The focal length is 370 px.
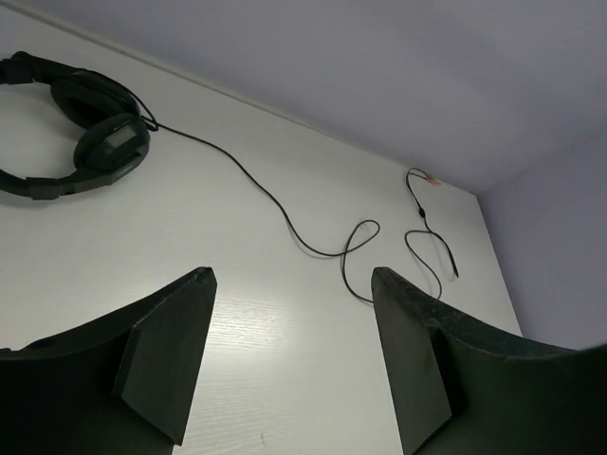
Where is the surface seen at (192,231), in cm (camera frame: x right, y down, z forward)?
(-14.7, -0.1, 47.9)

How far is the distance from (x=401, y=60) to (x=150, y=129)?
1.371ft

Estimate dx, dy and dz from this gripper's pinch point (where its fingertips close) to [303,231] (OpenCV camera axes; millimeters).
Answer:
(2, -18, 440)

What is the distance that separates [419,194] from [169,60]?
1.867 feet

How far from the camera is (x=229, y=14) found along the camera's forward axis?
527 millimetres

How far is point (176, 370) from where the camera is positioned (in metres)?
0.11

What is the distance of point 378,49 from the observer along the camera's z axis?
599 millimetres

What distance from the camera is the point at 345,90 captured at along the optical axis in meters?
0.67

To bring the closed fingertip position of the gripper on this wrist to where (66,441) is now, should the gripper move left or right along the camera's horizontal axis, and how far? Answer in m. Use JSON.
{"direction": "left", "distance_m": 0.035}

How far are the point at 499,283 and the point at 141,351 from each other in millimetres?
935

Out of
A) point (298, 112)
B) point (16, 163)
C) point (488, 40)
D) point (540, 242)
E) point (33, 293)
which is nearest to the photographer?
point (33, 293)

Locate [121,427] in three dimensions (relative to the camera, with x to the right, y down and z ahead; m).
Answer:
(-0.038, 0.041, 0.077)

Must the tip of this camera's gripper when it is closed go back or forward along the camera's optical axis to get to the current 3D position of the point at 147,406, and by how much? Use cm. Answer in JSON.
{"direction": "back", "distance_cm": 6.2}

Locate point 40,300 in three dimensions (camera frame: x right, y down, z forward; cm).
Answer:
(-25.7, 6.6, 35.5)

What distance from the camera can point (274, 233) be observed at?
555mm

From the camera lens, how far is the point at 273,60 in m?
0.60

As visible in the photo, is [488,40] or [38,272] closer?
[38,272]

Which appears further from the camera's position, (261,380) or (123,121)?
(261,380)

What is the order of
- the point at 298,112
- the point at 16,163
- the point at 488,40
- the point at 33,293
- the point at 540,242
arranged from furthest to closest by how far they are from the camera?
the point at 540,242
the point at 298,112
the point at 488,40
the point at 16,163
the point at 33,293

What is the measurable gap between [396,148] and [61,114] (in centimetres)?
62.7

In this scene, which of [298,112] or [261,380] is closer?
[261,380]

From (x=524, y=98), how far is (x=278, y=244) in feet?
1.86

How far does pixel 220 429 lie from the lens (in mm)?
396

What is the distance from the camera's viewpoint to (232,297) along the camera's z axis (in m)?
0.47

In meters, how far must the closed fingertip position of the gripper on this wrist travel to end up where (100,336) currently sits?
0.08

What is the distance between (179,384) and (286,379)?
38.2 centimetres

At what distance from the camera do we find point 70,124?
0.45 meters
